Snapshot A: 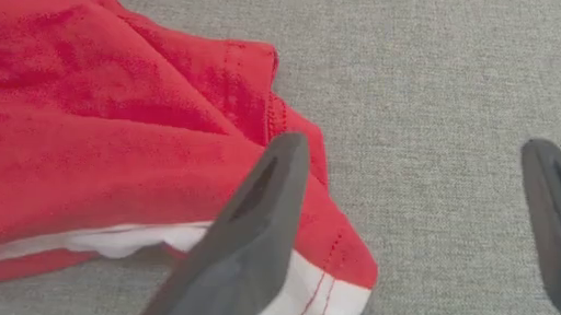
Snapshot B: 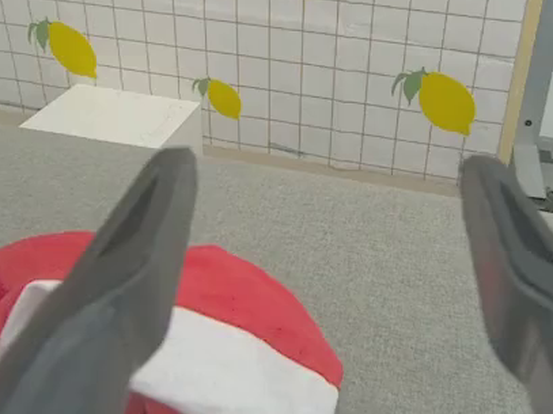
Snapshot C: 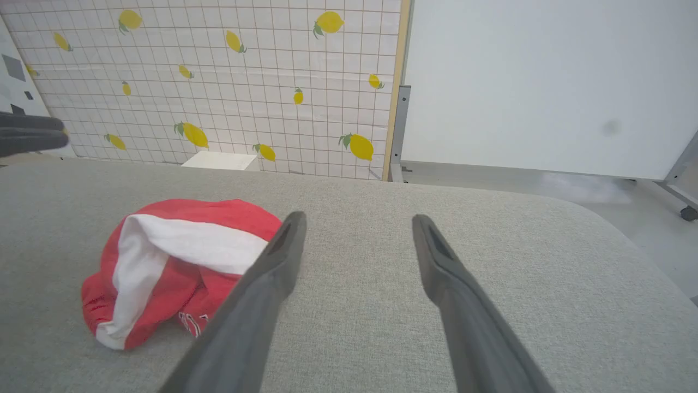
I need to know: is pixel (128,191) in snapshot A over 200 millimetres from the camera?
no
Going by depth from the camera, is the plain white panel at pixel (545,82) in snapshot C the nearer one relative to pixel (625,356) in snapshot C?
no
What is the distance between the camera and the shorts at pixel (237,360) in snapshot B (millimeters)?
253 millimetres, roughly.
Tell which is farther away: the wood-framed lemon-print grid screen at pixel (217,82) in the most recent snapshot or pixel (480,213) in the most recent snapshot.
The wood-framed lemon-print grid screen at pixel (217,82) in the most recent snapshot is deeper.
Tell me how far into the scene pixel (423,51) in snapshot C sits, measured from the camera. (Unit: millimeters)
905 millimetres from the camera.
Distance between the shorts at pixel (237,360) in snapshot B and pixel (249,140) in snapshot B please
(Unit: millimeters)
Estimated: 831 millimetres.
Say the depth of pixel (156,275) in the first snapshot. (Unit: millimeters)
Maybe 184 millimetres.
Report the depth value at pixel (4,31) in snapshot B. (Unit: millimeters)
I'd say 1085 millimetres.
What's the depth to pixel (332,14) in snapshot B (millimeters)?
Looks like 909 millimetres.
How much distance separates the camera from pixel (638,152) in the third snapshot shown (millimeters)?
1022 millimetres, roughly.
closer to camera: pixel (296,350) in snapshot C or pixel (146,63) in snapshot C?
Pixel (296,350) in snapshot C is nearer.
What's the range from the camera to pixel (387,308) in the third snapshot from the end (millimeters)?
170 millimetres.
